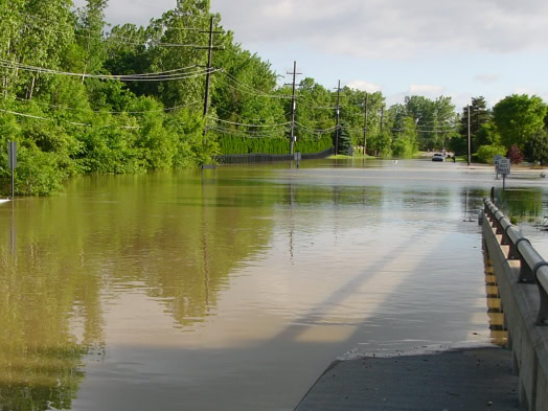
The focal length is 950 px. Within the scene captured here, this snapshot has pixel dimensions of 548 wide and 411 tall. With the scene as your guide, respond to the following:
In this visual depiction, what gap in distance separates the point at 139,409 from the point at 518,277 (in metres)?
3.58

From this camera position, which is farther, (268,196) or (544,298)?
(268,196)

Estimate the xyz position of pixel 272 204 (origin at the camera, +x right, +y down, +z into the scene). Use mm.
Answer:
(-71, -34, 35277)

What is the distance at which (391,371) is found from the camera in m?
8.52

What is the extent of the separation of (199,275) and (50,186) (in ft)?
85.6

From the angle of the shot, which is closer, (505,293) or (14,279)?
(505,293)

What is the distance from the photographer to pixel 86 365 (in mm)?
9098

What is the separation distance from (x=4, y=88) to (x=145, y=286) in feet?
149

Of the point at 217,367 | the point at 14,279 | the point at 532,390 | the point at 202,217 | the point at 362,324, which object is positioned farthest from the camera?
the point at 202,217

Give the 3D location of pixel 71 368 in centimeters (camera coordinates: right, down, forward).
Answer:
(-193, 156, 894)

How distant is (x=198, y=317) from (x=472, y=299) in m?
4.10

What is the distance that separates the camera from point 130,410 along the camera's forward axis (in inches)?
296

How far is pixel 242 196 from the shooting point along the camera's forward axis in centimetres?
4068

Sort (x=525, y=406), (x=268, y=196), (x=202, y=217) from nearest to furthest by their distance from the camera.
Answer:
(x=525, y=406) < (x=202, y=217) < (x=268, y=196)

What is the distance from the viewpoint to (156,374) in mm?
8780

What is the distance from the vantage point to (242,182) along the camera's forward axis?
55858 mm

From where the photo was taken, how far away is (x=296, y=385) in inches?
335

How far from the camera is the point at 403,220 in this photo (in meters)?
28.8

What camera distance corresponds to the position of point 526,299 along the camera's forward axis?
7642 mm

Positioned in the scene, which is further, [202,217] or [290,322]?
[202,217]

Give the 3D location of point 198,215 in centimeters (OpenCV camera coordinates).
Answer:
(-230, 32, 2861)

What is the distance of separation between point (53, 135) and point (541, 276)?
46.8 meters

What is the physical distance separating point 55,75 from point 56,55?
7.72ft
